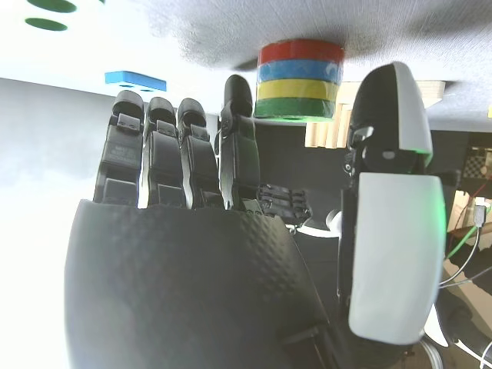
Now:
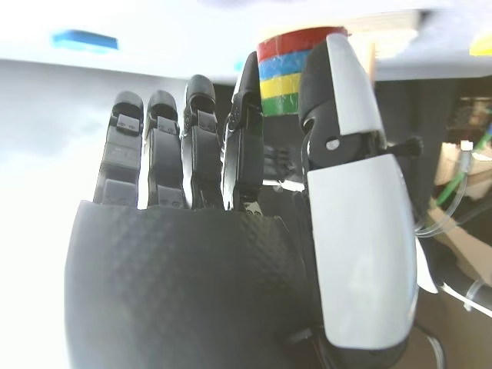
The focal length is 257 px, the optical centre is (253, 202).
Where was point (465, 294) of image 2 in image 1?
[479, 352]
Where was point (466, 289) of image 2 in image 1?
[480, 346]
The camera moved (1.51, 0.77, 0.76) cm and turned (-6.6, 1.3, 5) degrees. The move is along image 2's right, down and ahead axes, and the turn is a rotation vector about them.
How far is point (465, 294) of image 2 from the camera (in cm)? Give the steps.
Match in image 1: (479, 352)
Lens distortion: too large to triangulate
Estimated depth ≈ 48.9 cm
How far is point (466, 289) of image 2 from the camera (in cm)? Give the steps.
Match in image 1: (480, 346)
Lens distortion: too large to triangulate
Estimated depth ≈ 49.3 cm
